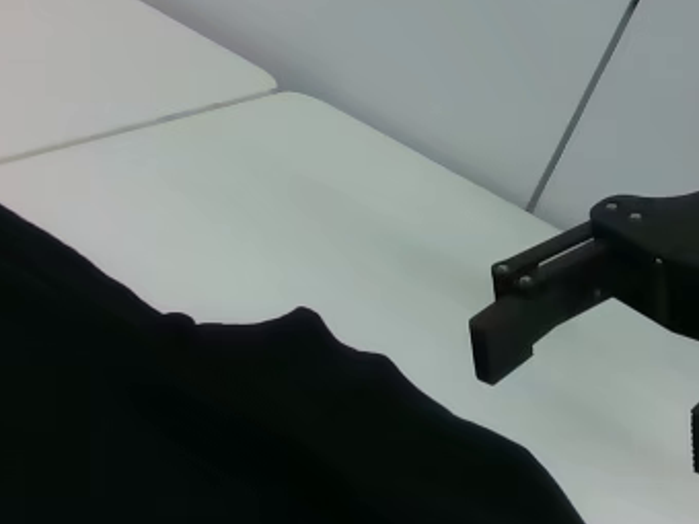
The straight-line distance between the shirt at <72, 490> and the spot at pixel <153, 348> is 0.093 meters.
The straight-line distance between the spot at pixel <225, 97> and the spot at pixel <260, 296> is 0.257 meters.
The straight-line distance between the spot at pixel <434, 146> and the spot at pixel <447, 44> is 0.074 meters.
The straight-line distance between the spot at pixel <395, 444> and the spot at pixel <556, 356> is 0.184 meters.
The shirt at <72, 490> is at a depth of 0.417 meters.
From the lens, the spot at pixel <434, 146> is about 0.887 meters away.
In this image, the depth of the spot at pixel <395, 444> is roughly 0.513 meters.
